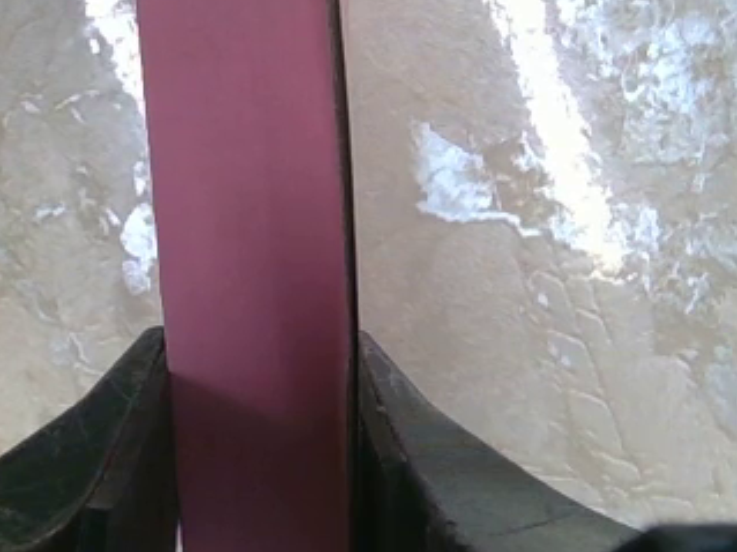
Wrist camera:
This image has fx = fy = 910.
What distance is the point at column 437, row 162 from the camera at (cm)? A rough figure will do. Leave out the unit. 20
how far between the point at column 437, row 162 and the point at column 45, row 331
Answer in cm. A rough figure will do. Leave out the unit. 10
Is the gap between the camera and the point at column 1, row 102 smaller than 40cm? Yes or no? yes
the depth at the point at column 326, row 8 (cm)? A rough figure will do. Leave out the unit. 10
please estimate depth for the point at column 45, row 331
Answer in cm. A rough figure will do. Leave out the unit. 21
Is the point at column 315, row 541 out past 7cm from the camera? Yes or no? yes
